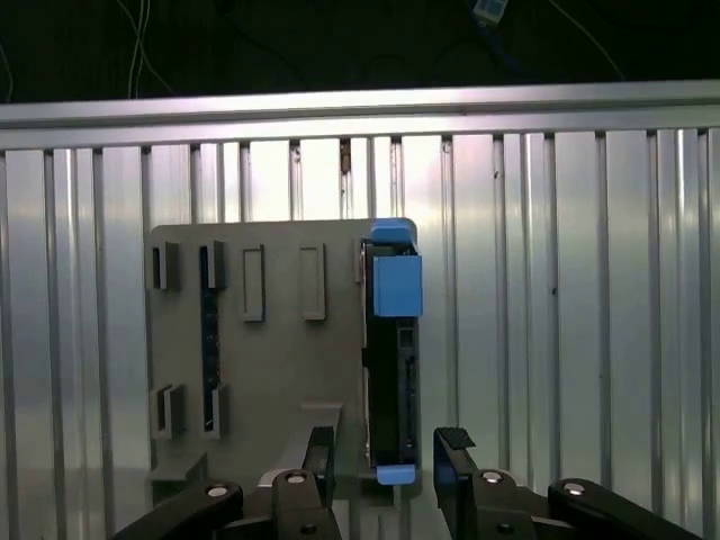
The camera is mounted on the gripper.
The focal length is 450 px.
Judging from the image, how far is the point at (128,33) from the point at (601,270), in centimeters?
About 135.6 cm.

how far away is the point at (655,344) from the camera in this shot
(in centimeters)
About 35.0 cm.

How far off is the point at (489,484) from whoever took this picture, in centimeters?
About 11.1 cm.

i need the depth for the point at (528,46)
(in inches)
About 45.9 in.

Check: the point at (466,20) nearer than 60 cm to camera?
Nope.

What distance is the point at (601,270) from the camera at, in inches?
About 13.8 in.

